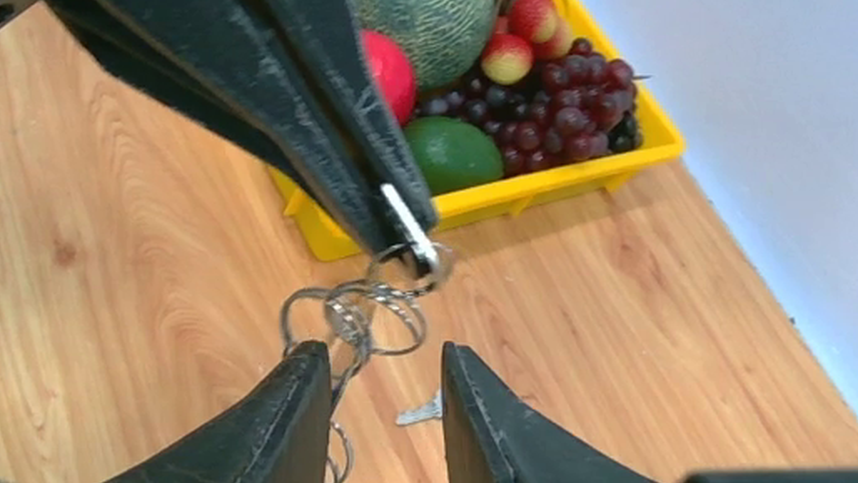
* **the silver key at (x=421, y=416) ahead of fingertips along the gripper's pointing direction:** 13.1 centimetres
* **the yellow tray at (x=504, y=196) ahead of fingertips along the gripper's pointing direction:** 26.7 centimetres
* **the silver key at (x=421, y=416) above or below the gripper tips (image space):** below
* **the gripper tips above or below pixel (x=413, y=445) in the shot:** above
